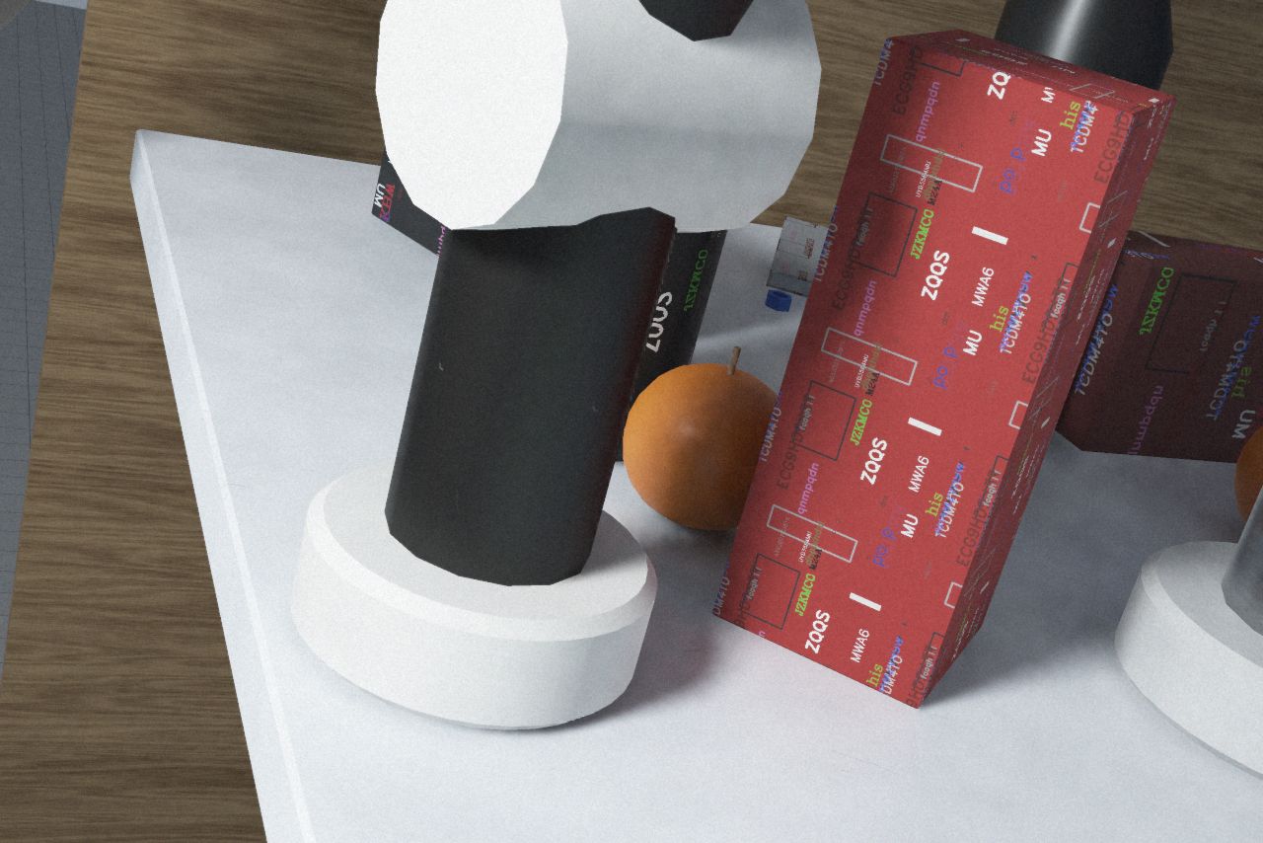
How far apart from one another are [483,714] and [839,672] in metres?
0.136

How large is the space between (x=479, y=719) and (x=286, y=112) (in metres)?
0.891

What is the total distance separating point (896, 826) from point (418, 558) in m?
0.151

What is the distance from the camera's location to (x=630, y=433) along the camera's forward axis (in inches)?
23.55

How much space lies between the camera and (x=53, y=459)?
1318 mm

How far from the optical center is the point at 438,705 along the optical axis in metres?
0.450

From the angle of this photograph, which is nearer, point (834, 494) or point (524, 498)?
point (524, 498)

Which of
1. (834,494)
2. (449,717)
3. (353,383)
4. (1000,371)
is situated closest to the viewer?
(449,717)

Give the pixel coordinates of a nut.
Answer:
[779, 300]

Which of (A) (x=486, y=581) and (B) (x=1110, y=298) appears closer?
(A) (x=486, y=581)

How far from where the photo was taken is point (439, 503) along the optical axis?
17.98 inches

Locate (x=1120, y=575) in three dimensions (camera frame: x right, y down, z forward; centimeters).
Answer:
(19.4, 6.1, 67.0)

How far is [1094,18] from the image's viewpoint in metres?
0.712

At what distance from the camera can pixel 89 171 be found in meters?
1.232

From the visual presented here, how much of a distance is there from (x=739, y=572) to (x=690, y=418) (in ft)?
0.208

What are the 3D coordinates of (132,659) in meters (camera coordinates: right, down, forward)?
(-0.418, 0.200, 1.416)

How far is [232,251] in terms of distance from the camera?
76.2 centimetres

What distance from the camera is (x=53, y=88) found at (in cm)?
411.1
